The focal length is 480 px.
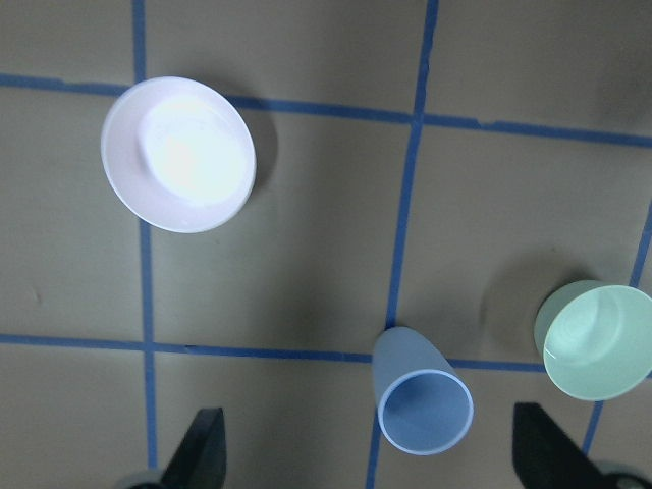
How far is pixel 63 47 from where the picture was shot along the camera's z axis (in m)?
0.39

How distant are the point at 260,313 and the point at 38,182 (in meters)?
0.23

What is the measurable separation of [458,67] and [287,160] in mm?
169

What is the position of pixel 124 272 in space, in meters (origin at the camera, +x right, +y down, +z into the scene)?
(-0.199, 0.028, 0.453)

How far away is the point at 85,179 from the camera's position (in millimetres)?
425

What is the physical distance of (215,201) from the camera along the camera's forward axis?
42.5 cm

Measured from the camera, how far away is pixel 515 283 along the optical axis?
481 millimetres

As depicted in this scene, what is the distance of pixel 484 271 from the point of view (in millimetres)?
475

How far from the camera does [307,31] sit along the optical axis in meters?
0.40

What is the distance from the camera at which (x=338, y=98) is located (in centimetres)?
41.5

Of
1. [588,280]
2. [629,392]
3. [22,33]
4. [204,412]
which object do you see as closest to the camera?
[204,412]

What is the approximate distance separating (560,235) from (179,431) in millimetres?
442

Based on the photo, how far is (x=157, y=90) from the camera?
379mm

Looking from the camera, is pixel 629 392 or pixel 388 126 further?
pixel 629 392

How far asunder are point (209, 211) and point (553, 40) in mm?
333

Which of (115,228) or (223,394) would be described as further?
(223,394)

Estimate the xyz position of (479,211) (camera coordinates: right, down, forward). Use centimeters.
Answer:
(13.8, -3.0, 45.5)

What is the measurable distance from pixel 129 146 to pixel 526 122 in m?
0.35

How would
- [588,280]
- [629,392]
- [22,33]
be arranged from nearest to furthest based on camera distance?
[22,33], [588,280], [629,392]

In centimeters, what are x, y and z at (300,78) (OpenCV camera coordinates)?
(-2.9, -14.0, 40.8)

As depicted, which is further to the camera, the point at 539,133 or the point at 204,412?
the point at 539,133

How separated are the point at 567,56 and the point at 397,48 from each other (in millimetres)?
151

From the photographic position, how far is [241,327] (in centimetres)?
47.7
